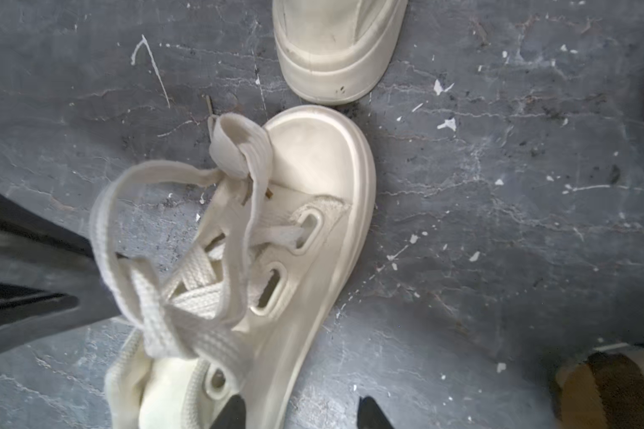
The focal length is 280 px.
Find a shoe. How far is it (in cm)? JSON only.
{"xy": [335, 32], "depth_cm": 14.8}
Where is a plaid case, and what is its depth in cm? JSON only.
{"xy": [640, 396], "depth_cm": 12.6}
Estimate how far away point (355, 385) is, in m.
0.183
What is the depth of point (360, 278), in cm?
18.7
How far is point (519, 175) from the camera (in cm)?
17.2
